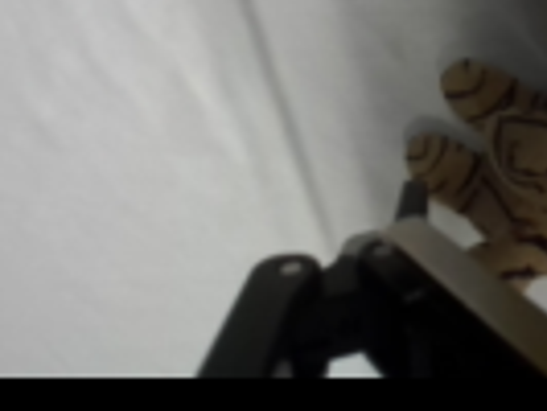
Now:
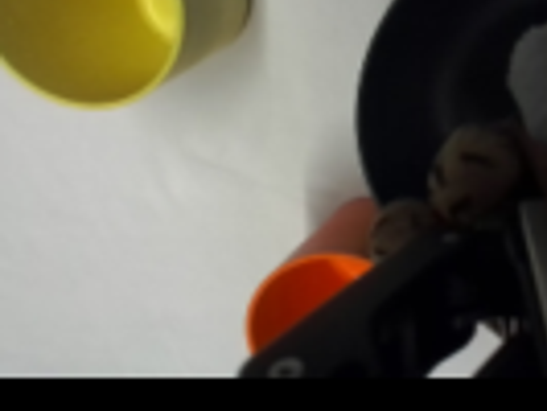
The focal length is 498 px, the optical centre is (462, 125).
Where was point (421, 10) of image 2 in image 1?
out of view
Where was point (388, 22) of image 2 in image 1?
out of view
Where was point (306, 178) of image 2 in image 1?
out of view
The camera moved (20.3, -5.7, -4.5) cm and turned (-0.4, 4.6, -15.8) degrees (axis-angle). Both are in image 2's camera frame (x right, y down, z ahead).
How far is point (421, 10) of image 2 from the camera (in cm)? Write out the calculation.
Match in image 1: out of view, so can't triangulate
Estimated depth ≈ 21.2 cm
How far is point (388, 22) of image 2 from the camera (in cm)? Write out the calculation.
Match in image 1: out of view, so can't triangulate
Estimated depth ≈ 19.3 cm
